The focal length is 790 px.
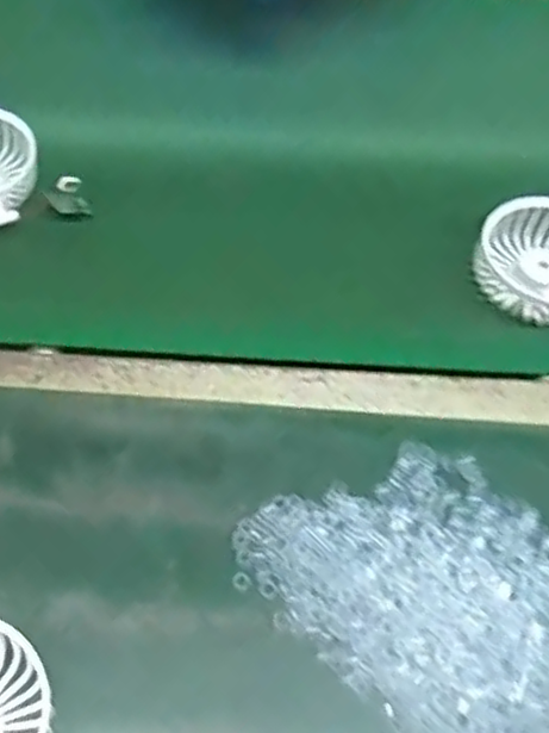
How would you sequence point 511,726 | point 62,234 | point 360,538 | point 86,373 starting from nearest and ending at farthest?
1. point 511,726
2. point 360,538
3. point 86,373
4. point 62,234

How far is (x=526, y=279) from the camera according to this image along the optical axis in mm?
570

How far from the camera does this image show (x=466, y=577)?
1.416 feet

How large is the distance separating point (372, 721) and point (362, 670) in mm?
24

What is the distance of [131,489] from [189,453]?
0.042 meters

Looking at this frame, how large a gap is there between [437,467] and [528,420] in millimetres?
68

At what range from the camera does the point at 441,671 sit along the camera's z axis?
401mm

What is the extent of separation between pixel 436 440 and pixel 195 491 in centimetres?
14.6

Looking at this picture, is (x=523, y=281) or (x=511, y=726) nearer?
(x=511, y=726)

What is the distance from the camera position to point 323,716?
1.290 ft

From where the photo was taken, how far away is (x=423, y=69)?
2.560 feet

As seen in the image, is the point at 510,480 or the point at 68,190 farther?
the point at 68,190

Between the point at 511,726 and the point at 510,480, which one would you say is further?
the point at 510,480

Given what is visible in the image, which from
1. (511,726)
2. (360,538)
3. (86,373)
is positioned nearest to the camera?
(511,726)

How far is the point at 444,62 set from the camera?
78.3cm

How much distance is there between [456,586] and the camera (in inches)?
16.75

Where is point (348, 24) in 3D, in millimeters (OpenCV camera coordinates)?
(59, -300, 750)

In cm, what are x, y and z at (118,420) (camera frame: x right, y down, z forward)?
(-9.5, 3.3, 46.8)

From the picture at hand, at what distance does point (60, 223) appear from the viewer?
1.800 ft

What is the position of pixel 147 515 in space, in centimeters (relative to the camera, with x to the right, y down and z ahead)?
(-7.3, 8.5, 43.7)

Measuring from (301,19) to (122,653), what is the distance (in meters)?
0.578

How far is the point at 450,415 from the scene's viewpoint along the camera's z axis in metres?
0.501

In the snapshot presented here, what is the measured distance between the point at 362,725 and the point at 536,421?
212 mm
